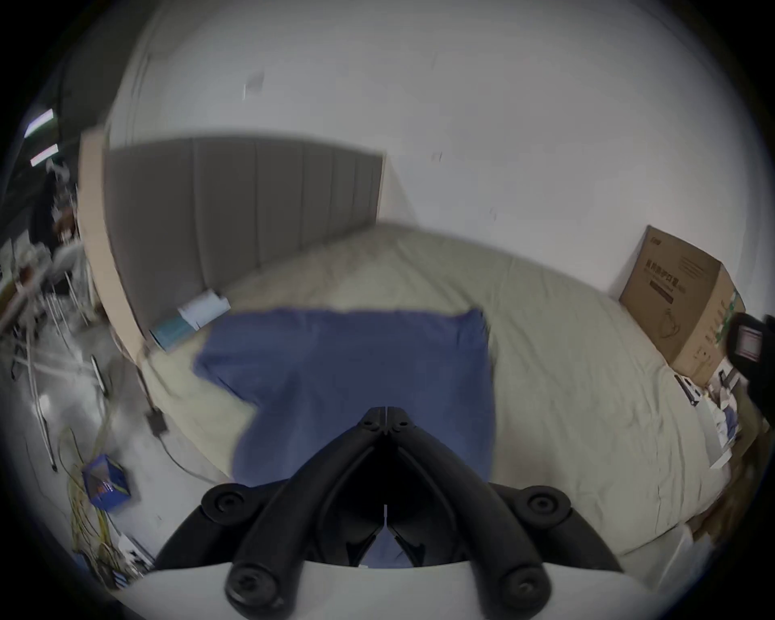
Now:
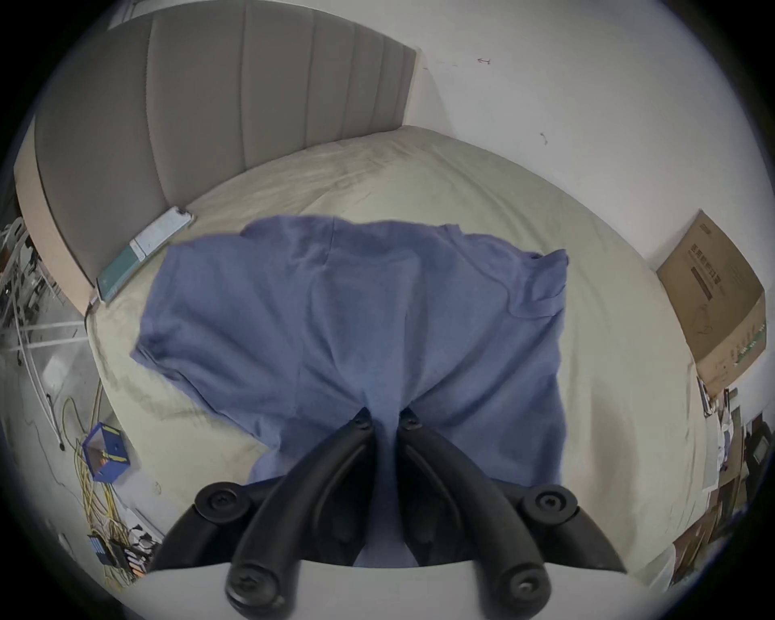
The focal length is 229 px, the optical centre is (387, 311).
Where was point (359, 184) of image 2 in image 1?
[341, 283]
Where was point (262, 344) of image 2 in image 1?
[291, 374]
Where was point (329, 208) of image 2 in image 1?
[323, 300]
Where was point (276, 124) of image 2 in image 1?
[281, 234]
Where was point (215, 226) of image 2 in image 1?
[248, 310]
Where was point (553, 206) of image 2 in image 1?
[497, 273]
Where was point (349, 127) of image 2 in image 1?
[333, 230]
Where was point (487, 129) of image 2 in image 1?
[445, 215]
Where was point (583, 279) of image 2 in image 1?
[511, 327]
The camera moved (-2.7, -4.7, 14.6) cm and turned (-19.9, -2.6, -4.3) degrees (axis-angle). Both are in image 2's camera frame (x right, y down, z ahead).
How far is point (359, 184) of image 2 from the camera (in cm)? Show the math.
Match in image 1: (341, 283)
Lens distortion: too large to triangulate
Depth by eye ~ 30.7 cm
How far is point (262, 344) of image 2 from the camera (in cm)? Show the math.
Match in image 1: (291, 374)
Lens distortion: too large to triangulate
Depth by eye ~ 13.8 cm
